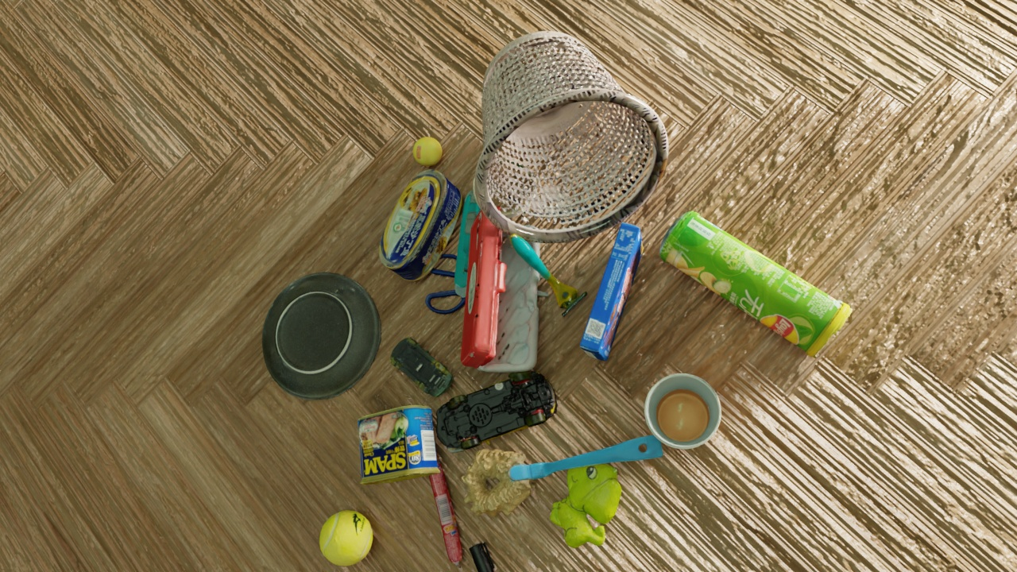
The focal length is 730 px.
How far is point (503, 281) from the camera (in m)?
0.87
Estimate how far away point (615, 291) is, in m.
0.87
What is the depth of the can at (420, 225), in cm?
97.8
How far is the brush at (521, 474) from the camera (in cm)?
85.9
